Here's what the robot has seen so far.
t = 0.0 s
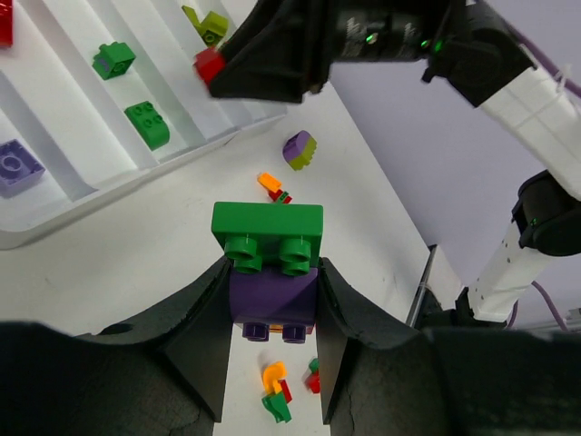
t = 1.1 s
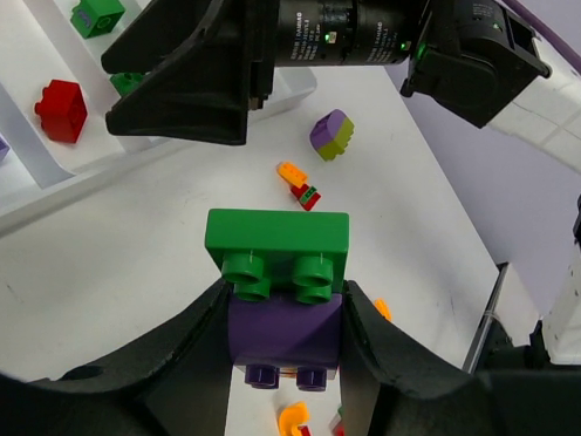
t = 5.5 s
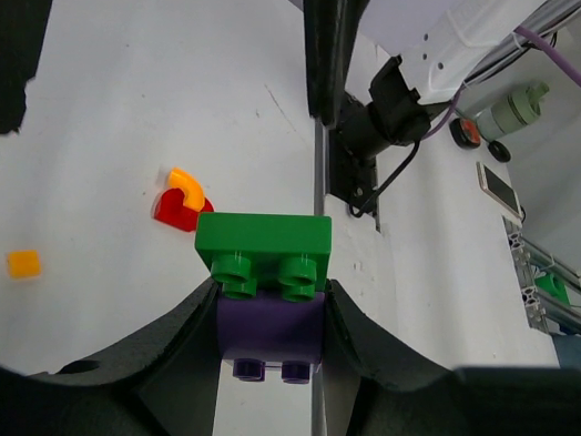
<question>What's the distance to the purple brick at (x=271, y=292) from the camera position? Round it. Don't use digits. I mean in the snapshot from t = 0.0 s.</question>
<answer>twelve centimetres</answer>
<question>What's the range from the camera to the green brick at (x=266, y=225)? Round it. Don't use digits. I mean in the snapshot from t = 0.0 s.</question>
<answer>ten centimetres</answer>
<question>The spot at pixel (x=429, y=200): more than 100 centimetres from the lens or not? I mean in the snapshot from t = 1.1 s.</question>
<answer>no</answer>
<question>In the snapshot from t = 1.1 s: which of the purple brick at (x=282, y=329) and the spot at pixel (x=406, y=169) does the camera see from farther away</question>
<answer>the spot at pixel (x=406, y=169)</answer>
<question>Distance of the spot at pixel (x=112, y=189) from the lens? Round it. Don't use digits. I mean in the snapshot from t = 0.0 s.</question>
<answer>thirty-one centimetres</answer>
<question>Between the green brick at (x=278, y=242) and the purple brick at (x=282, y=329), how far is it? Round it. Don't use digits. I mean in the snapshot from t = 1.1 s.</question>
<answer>three centimetres</answer>
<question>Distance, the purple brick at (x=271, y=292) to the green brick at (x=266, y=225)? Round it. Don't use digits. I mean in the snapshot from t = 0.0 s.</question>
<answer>three centimetres</answer>
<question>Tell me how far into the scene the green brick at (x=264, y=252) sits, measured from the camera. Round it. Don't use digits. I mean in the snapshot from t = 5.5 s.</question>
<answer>ten centimetres</answer>
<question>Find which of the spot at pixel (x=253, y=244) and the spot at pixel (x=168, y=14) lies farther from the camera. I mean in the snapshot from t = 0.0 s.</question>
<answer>the spot at pixel (x=168, y=14)</answer>
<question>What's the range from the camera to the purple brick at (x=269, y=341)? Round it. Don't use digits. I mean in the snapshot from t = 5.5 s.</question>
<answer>twelve centimetres</answer>
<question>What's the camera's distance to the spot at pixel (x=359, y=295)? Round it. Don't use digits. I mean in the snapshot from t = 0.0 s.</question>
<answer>ten centimetres</answer>
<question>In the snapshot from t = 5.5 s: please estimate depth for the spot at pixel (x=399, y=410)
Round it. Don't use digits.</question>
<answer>five centimetres</answer>
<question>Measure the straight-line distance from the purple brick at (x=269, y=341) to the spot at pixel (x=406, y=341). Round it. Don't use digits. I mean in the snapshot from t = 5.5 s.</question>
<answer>forty-five centimetres</answer>
